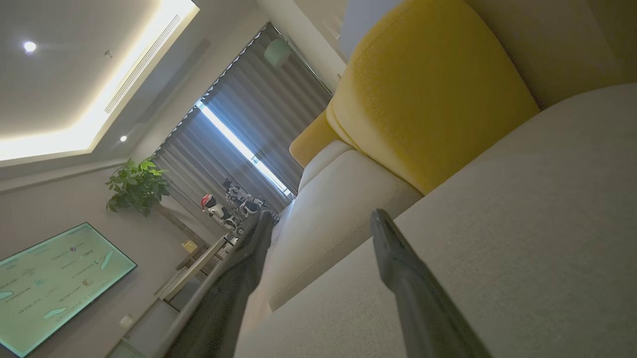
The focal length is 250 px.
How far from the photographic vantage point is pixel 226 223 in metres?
3.781

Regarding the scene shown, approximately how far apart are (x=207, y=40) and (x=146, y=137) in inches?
69.76

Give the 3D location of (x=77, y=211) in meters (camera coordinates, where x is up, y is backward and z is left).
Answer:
(-0.137, -2.673, 2.722)

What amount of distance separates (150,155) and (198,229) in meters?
1.421

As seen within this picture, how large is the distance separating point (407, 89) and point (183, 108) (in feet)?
13.054

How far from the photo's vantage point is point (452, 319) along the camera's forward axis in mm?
60

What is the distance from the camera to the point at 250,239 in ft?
0.301

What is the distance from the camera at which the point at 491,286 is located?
0.230 m

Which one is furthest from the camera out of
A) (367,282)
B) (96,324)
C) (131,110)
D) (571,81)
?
(131,110)

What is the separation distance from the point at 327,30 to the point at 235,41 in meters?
2.371

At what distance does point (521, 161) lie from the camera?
33.4cm

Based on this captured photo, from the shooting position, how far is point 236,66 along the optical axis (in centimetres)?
352.8

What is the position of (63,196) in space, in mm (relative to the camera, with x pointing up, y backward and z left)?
(26, -2669, 2888)

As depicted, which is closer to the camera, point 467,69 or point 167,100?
point 467,69

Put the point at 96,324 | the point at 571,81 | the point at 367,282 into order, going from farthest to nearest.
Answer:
the point at 96,324 → the point at 571,81 → the point at 367,282

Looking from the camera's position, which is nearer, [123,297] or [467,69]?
[467,69]

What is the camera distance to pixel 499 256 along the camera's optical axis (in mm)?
247

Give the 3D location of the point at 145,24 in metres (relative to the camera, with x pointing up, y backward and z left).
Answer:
(1.905, -2.571, 1.883)

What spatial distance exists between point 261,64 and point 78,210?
291.6 centimetres

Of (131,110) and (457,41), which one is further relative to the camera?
(131,110)

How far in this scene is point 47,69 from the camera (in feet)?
6.967

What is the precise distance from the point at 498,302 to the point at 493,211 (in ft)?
0.414

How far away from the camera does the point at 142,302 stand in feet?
8.389
